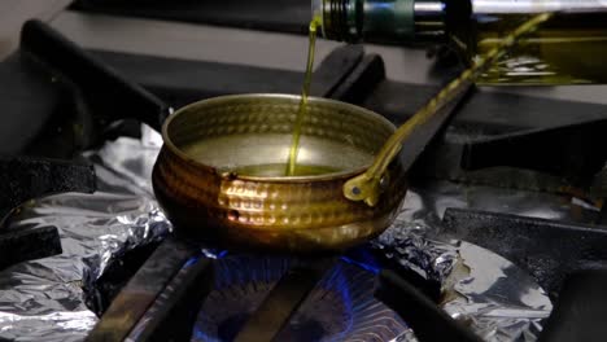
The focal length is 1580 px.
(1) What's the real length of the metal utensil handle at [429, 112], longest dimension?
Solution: approx. 0.153 m
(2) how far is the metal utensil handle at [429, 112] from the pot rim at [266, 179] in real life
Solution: approx. 0.097 m
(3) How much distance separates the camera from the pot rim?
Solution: approx. 0.869 m
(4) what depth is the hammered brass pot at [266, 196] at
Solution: approx. 0.871 m
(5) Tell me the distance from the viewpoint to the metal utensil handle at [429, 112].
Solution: approx. 0.864 m
